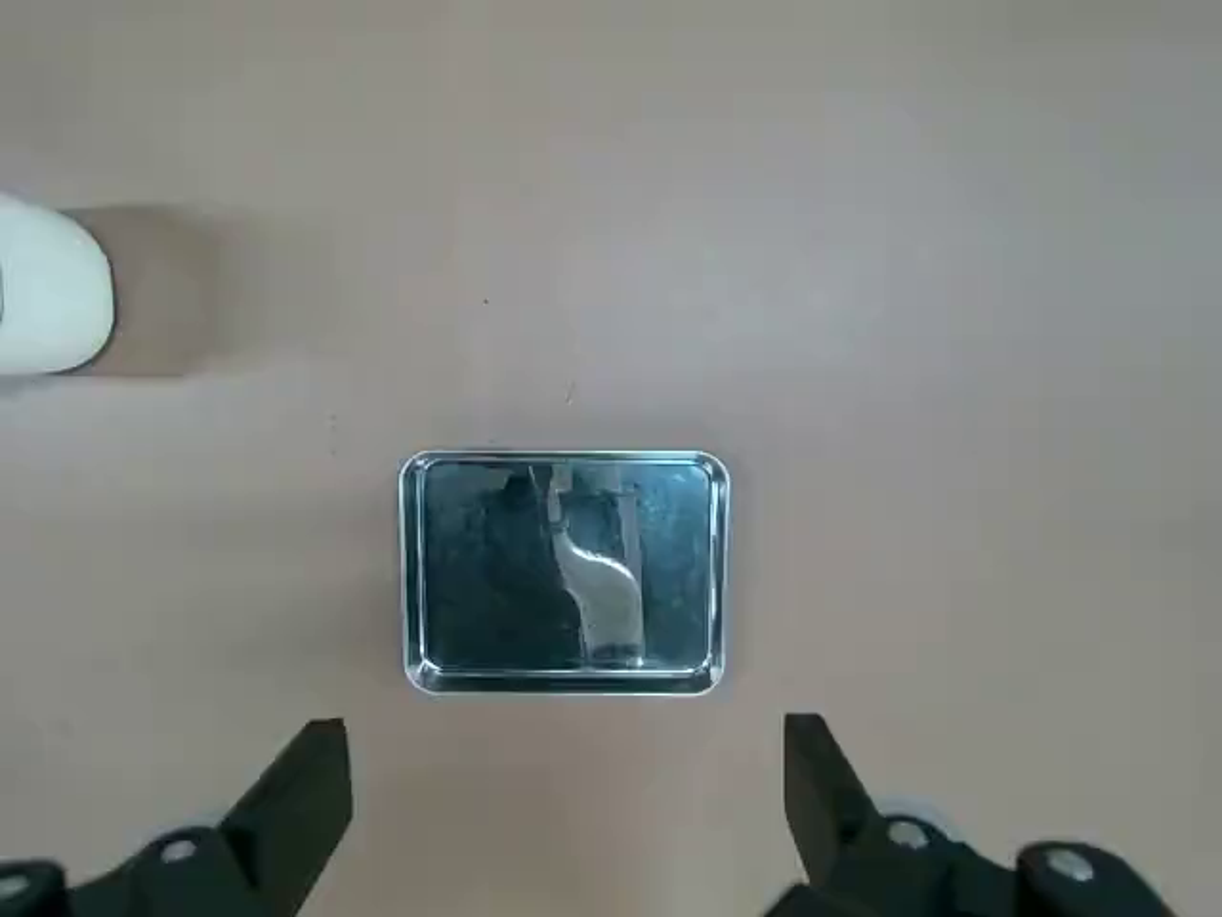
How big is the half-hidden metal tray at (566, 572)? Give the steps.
True size ≈ 26.6 cm
Edge pixels: (403, 573), (724, 573)
Apparent size = 724 − 403 = 321 px
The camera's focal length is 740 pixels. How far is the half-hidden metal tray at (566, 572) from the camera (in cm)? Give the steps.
Depth = focal length × true size ÷ apparent size = 740 × 26.6 ÷ 321 = 61.3 cm
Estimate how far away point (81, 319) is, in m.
0.55
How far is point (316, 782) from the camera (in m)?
0.13
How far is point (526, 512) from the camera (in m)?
0.61
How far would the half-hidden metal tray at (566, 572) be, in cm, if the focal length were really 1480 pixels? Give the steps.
Depth = focal length × true size ÷ apparent size = 1480 × 26.6 ÷ 321 = 122.6 cm
